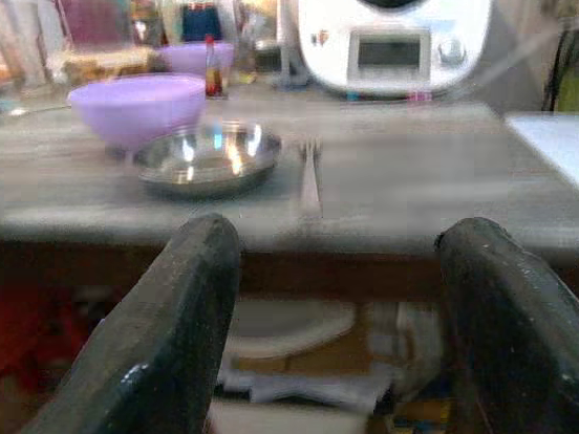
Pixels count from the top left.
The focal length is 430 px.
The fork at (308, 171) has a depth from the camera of 15.7 in.
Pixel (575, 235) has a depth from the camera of 11.1 in.
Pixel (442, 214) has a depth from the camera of 12.3 in.
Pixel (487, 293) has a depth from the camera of 3.0 in.
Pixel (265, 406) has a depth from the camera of 30.2 in.
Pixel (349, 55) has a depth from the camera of 25.8 in.
